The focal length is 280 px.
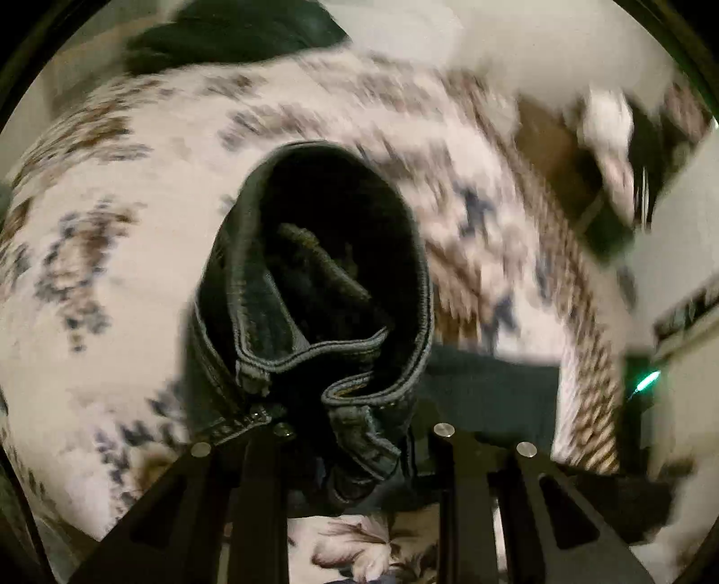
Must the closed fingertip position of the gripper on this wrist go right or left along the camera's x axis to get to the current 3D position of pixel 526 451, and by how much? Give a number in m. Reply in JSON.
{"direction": "right", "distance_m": 0.049}

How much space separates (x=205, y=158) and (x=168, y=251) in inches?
7.17

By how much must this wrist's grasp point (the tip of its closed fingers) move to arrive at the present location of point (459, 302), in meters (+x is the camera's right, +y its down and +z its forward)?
(0.113, -0.035, 0.170)

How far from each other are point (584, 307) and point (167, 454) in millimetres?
601

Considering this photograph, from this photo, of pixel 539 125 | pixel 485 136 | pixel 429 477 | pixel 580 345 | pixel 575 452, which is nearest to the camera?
pixel 429 477

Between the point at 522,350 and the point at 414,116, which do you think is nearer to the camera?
the point at 522,350

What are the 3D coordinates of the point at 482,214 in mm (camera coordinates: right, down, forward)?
(192, -140, 390)

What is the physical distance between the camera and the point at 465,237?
1.160 ft

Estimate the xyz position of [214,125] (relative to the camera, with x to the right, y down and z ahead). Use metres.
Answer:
(-0.276, -0.332, 0.377)

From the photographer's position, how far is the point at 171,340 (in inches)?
8.34

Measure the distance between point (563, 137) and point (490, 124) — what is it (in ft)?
3.587

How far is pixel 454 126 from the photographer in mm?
571

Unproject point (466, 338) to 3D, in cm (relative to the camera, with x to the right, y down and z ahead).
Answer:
(11.5, 3.9, 28.3)

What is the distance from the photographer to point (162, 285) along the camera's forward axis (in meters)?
0.231

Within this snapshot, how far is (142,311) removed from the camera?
21.3cm

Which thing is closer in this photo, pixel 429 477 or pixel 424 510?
pixel 429 477

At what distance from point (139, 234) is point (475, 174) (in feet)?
1.822

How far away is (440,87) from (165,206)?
1.090 m

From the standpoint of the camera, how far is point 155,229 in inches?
10.07

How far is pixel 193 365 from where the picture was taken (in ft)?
0.683

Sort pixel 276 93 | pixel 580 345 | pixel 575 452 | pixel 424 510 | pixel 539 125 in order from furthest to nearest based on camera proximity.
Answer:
pixel 539 125 > pixel 276 93 > pixel 580 345 > pixel 575 452 > pixel 424 510

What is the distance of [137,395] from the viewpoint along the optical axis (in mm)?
182

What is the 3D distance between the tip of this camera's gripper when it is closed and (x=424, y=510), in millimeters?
204

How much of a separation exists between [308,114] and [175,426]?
21.75 inches

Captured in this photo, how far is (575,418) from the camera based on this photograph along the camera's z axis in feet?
0.879

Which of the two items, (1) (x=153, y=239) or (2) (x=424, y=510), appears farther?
(1) (x=153, y=239)

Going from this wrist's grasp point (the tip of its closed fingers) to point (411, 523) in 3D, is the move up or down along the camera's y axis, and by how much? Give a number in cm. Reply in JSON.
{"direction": "down", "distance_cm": 18.7}
